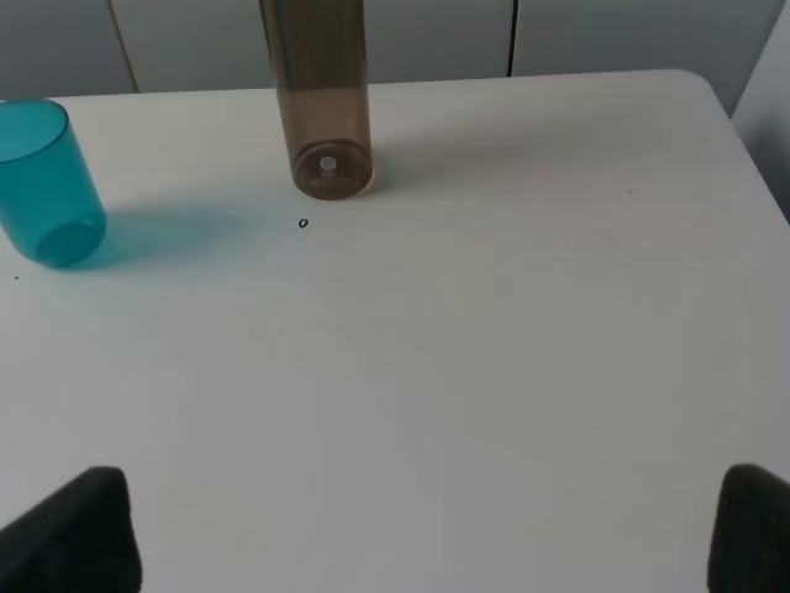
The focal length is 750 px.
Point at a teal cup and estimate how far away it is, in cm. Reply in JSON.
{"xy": [45, 182], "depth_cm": 46.6}
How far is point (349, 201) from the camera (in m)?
0.560
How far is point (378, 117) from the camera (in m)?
0.634
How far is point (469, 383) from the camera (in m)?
0.450
